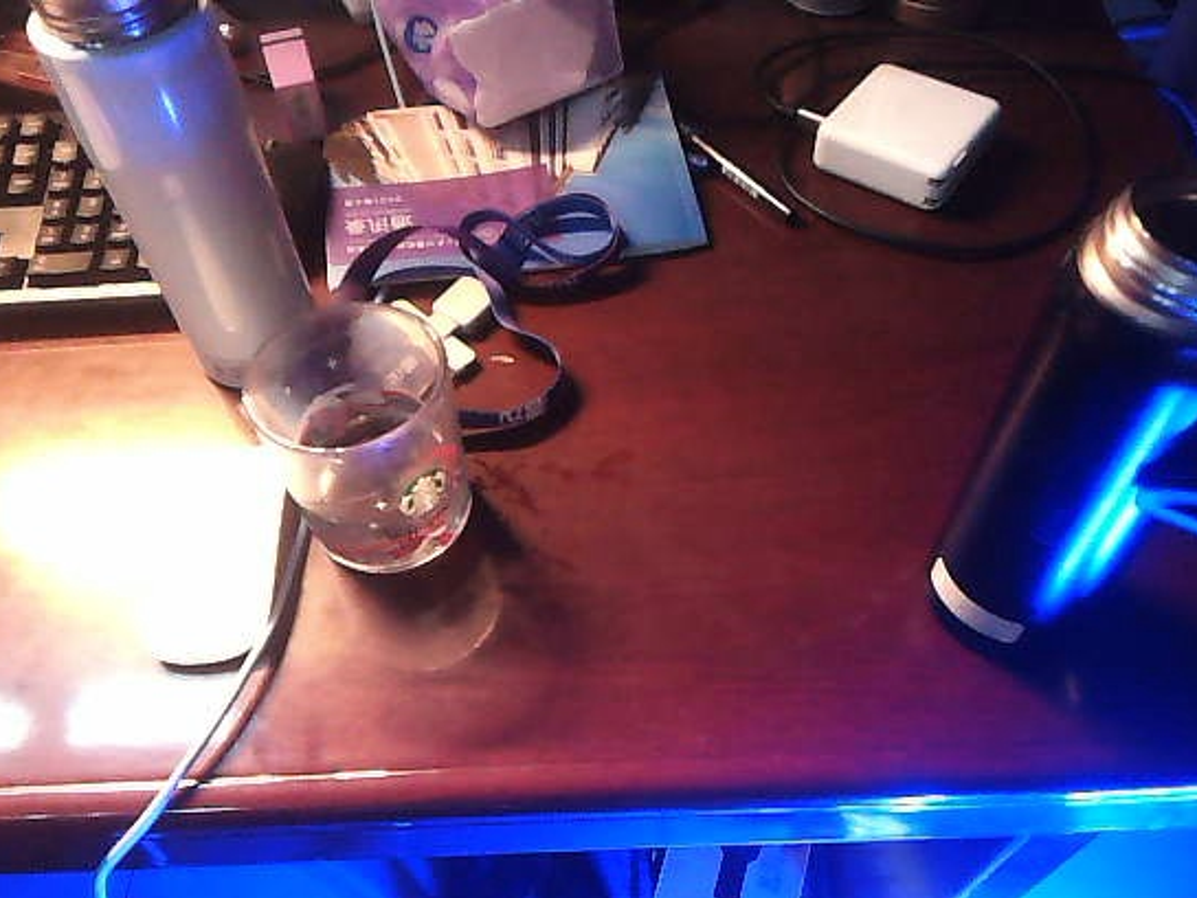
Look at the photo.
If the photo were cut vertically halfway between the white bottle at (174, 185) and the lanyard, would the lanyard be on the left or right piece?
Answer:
Right.
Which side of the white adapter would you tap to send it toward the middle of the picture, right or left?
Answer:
Right.
